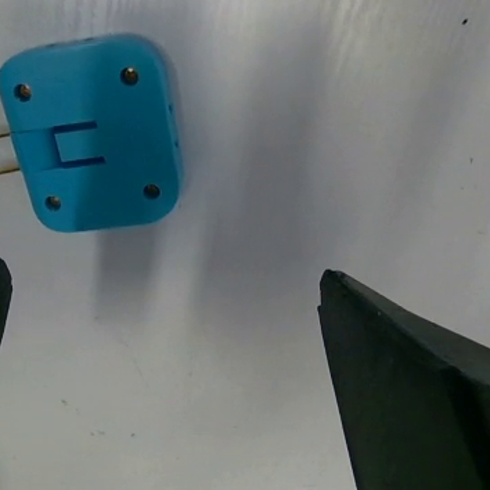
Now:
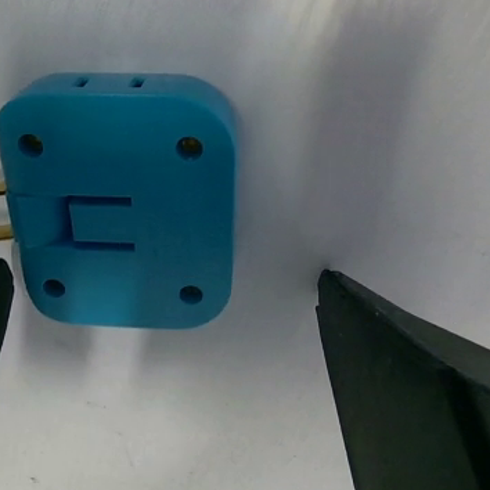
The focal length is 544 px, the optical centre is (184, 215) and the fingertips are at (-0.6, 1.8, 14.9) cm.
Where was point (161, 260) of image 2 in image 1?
[125, 168]
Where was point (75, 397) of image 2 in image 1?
[85, 313]
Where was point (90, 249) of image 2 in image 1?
[74, 167]
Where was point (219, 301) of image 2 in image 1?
[172, 194]
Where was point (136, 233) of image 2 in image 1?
[104, 148]
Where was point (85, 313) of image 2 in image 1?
[77, 221]
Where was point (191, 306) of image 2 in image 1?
[152, 201]
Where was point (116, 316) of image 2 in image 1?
[100, 219]
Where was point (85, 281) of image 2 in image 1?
[73, 194]
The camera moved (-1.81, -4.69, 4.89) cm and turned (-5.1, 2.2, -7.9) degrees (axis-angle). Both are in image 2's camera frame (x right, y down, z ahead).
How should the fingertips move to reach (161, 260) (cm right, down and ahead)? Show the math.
Match in image 1: (125, 168)
Lens distortion: small
Without the rotation = (125, 168) rotated by (5.1, -2.2, 7.9) degrees = (113, 109)
Parallax in y = 109 - 260 = -151 px
Pixels from centre = 109 - 215 = -106 px
Depth = (focal length * move down - pixels from centre * move ahead) / parallax = (544 * (-4.69) - (-106) * 4.89) / (-151) = (-2551.36 - (-518.34)) / (-151) = -2033.02 / (-151) = 13.5 cm
Right of the camera = (x - centre x) * depth / focal length = (161 - 184) * 13.5 / 544 = -0.6 cm
Down from the camera = (y - centre y) * depth / focal length = (260 - 215) * 13.5 / 544 = 1.1 cm
From the fingertips = (right, down, depth) - fingertips = (-0.6, 1.1, 13.5) - (-0.6, 1.8, 14.9) = (0.0, -0.7, -1.4) cm
Between the fingers? maybe
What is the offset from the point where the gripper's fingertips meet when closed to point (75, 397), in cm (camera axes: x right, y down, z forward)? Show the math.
Match in image 1: (85, 313)
Lens distortion: small
Without the rotation = (85, 313) rotated by (5.1, -2.2, 7.9) degrees = (55, 249)
Parallax in y = 249 - 397 = -148 px
Pixels from centre = 249 - 215 = 34 px
Depth = (focal length * move down - pixels from centre * move ahead) / parallax = (544 * (-4.69) - 34 * 4.89) / (-148) = (-2551.36 - 166.26) / (-148) = -2717.62 / (-148) = 18.4 cm
Right of the camera = (x - centre x) * depth / focal length = (75 - 184) * 18.4 / 544 = -3.7 cm
Down from the camera = (y - centre y) * depth / focal length = (397 - 215) * 18.4 / 544 = 6.2 cm
From the fingertips = (right, down, depth) - fingertips = (-3.7, 6.2, 18.4) - (-0.6, 1.8, 14.9) = (-3.1, 4.4, 3.5) cm
Between the fingers? no
